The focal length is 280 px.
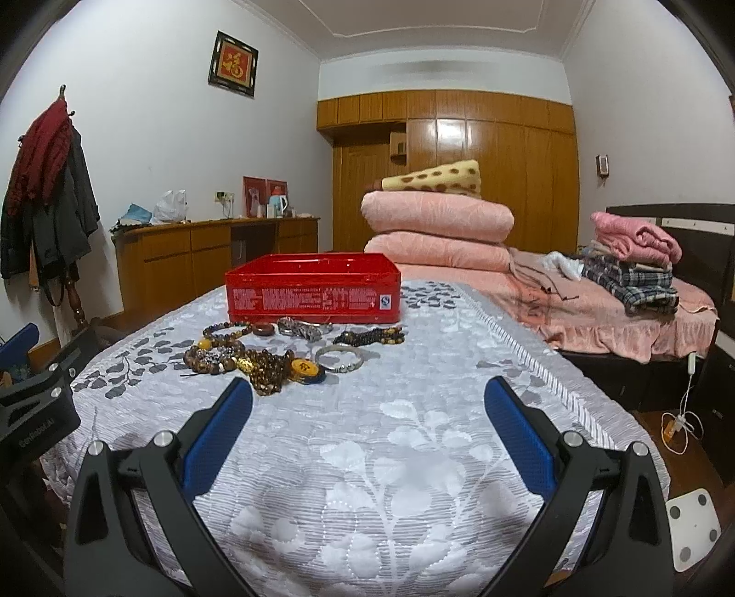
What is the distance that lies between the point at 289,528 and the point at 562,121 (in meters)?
4.28

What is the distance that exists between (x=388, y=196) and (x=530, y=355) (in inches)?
40.05

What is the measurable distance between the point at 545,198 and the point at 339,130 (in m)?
2.97

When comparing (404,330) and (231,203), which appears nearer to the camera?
(404,330)

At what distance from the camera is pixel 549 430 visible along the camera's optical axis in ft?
0.22

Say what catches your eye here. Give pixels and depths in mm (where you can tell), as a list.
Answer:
- silver bangle (340,358)
- counter (414,459): 150 mm
- dark bead strand (370,338)
- red tin (313,290): 365 mm
- yellow pendant (304,368): 247 mm

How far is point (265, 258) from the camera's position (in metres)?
0.55

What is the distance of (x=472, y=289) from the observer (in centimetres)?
57.8

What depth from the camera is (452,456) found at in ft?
0.50

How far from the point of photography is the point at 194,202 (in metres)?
1.93

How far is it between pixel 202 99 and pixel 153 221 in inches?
49.97

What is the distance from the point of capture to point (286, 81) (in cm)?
262.3

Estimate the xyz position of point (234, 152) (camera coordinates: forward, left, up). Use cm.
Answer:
(223.5, 129.5, 144.5)

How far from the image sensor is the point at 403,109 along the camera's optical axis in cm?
307.6

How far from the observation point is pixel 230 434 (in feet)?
0.28

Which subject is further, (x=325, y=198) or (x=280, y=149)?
(x=325, y=198)

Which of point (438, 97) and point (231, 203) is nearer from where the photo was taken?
point (231, 203)

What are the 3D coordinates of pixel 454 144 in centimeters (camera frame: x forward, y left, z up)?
(303.0, -106.3, 196.5)
